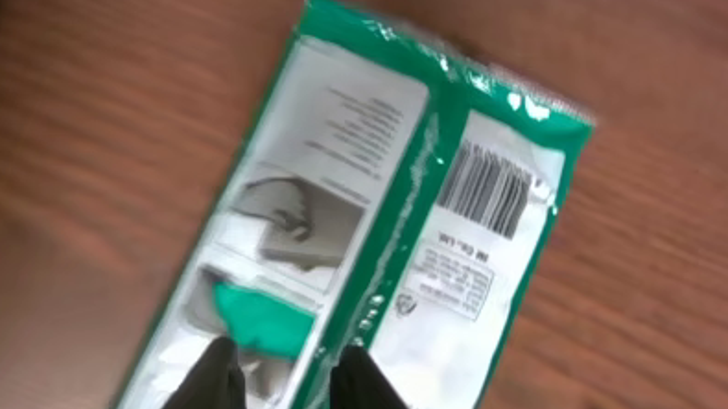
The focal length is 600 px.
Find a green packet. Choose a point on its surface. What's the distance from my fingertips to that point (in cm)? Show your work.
Where the fingertips would meet: at (284, 376), depth ~ 9.5 cm
Green packet: at (373, 234), depth ~ 24.7 cm
Forward = object depth - fingertip depth = 24.7 - 9.5 = 15.2 cm
Right of the fingertips ~ 3.5 cm
Down from the fingertips ~ -0.5 cm
Total distance = sqrt(forward**2 + right**2 + down**2) = sqrt(15.2**2 + 3.5**2 + (-0.5)**2) = 15.6 cm
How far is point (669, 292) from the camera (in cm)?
26.7
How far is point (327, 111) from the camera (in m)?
0.254
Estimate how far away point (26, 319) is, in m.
0.245
